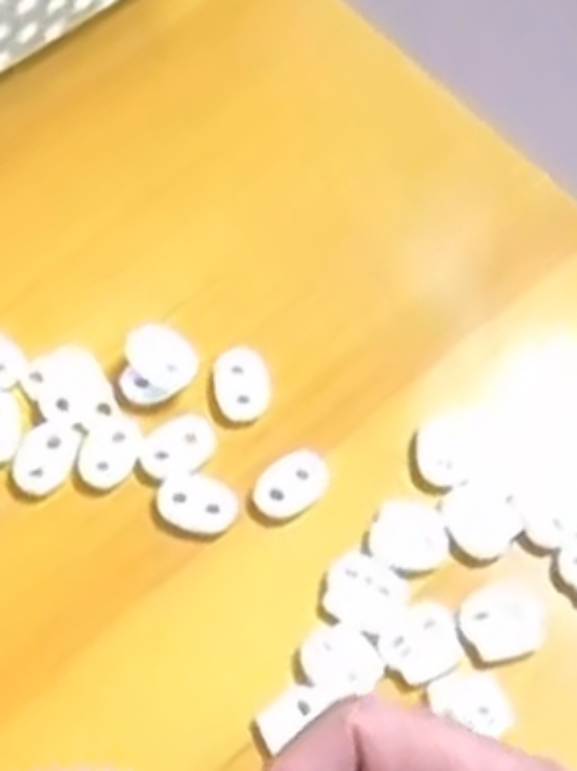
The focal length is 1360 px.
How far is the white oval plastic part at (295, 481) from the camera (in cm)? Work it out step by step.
Edges: (255, 512), (324, 460)
True span ≈ 2.5 cm
Apparent span = √((324 - 255)² + (512 - 460)²) = 86 px
Depth = focal length × true span / apparent span = 1360 × 2.5 / 86 = 39.5 cm
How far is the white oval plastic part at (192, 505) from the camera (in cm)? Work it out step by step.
Edges: (154, 504), (239, 504)
True span ≈ 2.5 cm
Apparent span = 239 - 154 = 85 px
Depth = focal length × true span / apparent span = 1360 × 2.5 / 85 = 40.0 cm
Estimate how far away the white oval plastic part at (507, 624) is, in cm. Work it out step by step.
Edges: (458, 624), (545, 624)
True span ≈ 2.4 cm
Apparent span = 545 - 458 = 87 px
Depth = focal length × true span / apparent span = 1360 × 2.4 / 87 = 37.5 cm
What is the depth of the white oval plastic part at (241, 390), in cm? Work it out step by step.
Edges: (241, 345), (241, 424)
True span ≈ 2.4 cm
Apparent span = 424 - 345 = 79 px
Depth = focal length × true span / apparent span = 1360 × 2.4 / 79 = 41.3 cm
